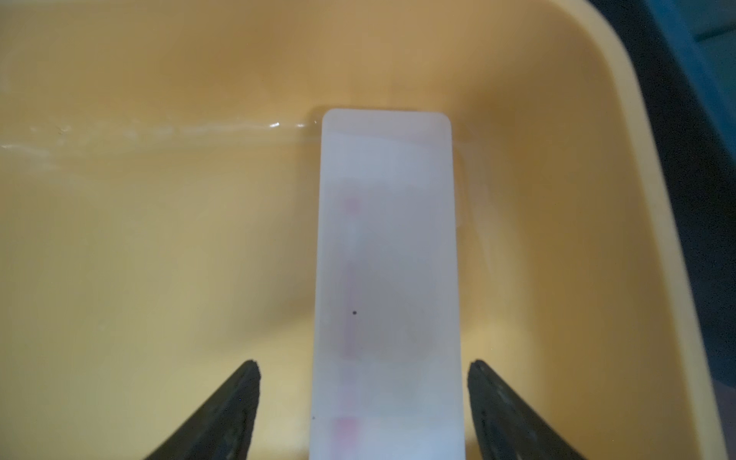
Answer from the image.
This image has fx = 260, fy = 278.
Determine the left-right offset of the yellow tray at (160, 238) from the fingertips. Tell me briefly.
Answer: It comes to 4.5 inches to the left.
Looking down the gripper's axis, how far ahead of the tips is the yellow tray at (160, 238)? Tell me briefly.
Answer: I'd say 2.5 inches.
From the end effector's own viewpoint, up or down to point at the yellow tray at (160, 238)? Tell me briefly.
Answer: In the picture, up.
